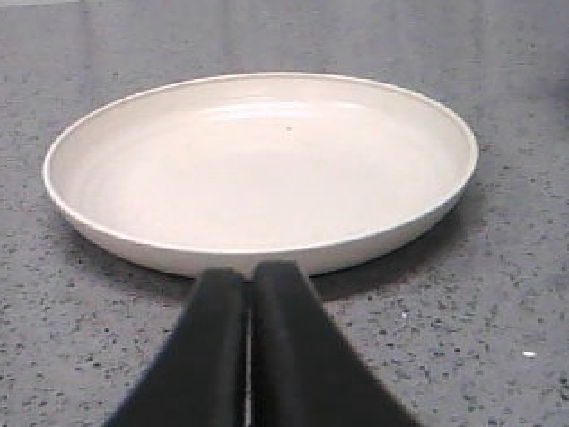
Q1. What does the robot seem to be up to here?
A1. Possibly reaching toward a dish

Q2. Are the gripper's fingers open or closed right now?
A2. The gripper looks closed, or very nearly so, with only a thin gap between its fingers.

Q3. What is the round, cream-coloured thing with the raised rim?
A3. A shallow plate or dish

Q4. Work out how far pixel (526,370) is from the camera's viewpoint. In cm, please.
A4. Roughly 30.8 cm.

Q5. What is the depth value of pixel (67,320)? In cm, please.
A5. Depth: 34.0 cm.

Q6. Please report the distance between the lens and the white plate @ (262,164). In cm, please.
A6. Looks like 44.4 cm.

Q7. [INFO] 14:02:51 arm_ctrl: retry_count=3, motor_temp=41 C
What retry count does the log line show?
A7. 3

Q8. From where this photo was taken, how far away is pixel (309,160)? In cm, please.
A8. 44.6 cm from the camera.

